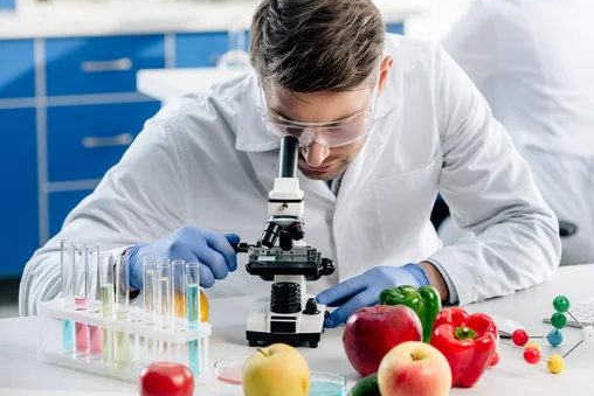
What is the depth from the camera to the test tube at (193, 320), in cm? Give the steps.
Edges: (192, 263), (195, 377)
Actual span across the view ≈ 13.6 cm
Span in pixels = √((195 - 192)² + (377 - 263)²) = 114 px
Focal length ≈ 1630 px
Distance from the camera = focal length × actual span / span in pixels = 1630 × 13.6 / 114 = 194.5 cm
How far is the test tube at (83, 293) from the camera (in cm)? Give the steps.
Edges: (83, 246), (81, 354)
Actual span across the view ≈ 13.4 cm
Span in pixels = √((83 - 81)² + (354 - 246)²) = 108 px
Distance from the camera = focal length × actual span / span in pixels = 1630 × 13.4 / 108 = 202.2 cm
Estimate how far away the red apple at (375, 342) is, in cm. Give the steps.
Edges: (346, 356), (412, 310)
Actual span across the view ≈ 9.6 cm
Span in pixels = √((412 - 346)² + (356 - 310)²) = 80 px
Distance from the camera = focal length × actual span / span in pixels = 1630 × 9.6 / 80 = 195.6 cm
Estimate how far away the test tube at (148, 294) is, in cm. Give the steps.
Edges: (149, 257), (147, 323)
Actual span across the view ≈ 8.0 cm
Span in pixels = √((149 - 147)² + (323 - 257)²) = 66 px
Distance from the camera = focal length × actual span / span in pixels = 1630 × 8.0 / 66 = 197.6 cm
